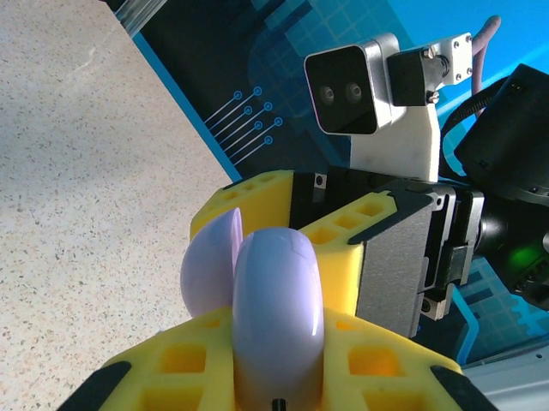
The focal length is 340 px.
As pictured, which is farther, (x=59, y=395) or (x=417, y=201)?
(x=59, y=395)

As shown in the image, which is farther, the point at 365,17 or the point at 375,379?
the point at 365,17

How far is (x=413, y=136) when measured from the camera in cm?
16.0

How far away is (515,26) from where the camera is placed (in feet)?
1.741

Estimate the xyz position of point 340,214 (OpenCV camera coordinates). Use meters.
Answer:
(0.025, 0.004, 0.125)

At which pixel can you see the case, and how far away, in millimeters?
[276,300], 67 millimeters

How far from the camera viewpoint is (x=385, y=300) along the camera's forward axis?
0.116 metres

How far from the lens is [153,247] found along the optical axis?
1.327ft

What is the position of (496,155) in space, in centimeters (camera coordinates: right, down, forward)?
(12.1, -2.7, 18.0)

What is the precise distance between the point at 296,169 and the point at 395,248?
0.587m

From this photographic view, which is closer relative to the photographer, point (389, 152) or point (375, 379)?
point (375, 379)

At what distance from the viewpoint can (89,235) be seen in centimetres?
34.1

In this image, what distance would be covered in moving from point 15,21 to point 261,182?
445 millimetres

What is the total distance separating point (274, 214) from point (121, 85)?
0.467m

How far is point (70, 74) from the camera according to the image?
442 millimetres

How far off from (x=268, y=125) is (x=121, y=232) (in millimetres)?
397

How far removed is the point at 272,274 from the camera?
6.9 cm

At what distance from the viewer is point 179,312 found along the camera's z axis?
0.385 meters
